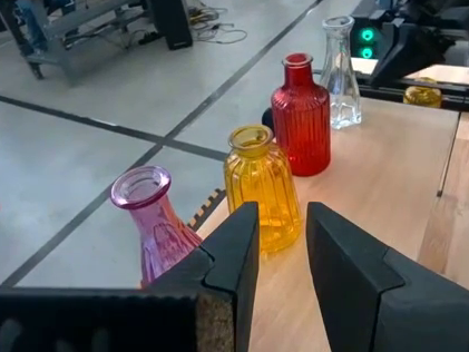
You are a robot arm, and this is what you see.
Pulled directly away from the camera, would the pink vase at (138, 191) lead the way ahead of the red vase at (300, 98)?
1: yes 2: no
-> 2
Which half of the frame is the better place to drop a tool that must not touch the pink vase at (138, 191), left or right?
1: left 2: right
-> 2
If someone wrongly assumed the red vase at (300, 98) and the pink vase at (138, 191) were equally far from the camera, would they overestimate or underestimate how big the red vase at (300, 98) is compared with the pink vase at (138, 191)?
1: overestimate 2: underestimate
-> 2
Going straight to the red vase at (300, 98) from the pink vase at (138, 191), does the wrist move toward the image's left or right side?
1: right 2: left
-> 1
